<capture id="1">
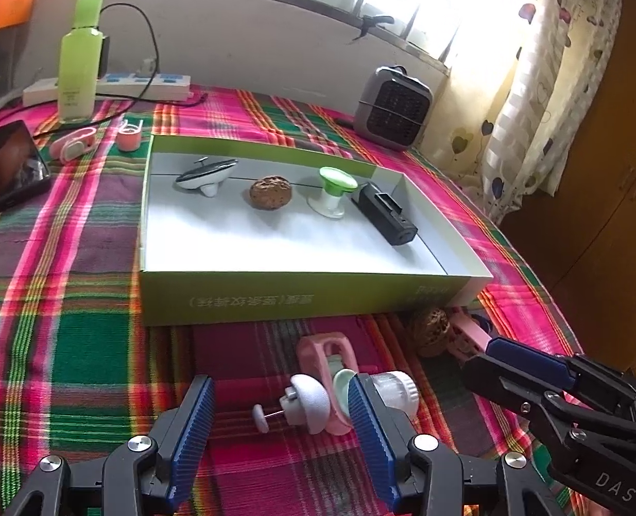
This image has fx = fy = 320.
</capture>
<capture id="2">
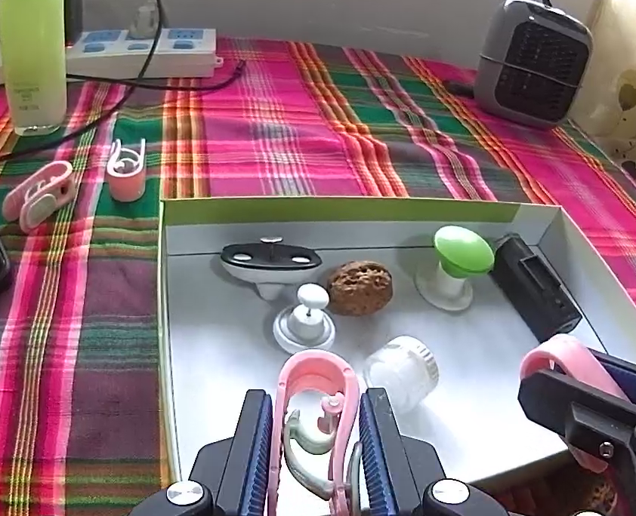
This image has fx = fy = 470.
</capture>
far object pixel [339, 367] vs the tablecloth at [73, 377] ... tablecloth at [73, 377]
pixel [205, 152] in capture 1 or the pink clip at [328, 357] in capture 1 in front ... pink clip at [328, 357] in capture 1
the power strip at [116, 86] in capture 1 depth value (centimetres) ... 31.5
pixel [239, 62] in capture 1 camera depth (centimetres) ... 52.5
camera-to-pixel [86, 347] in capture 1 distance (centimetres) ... 10.8
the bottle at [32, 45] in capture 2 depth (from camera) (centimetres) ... 24.2
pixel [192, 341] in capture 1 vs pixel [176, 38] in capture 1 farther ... pixel [176, 38] in capture 1
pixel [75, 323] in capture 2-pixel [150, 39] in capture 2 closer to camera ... pixel [75, 323] in capture 2
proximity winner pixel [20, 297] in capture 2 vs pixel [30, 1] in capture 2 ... pixel [20, 297] in capture 2
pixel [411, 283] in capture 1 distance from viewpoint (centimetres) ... 17.8
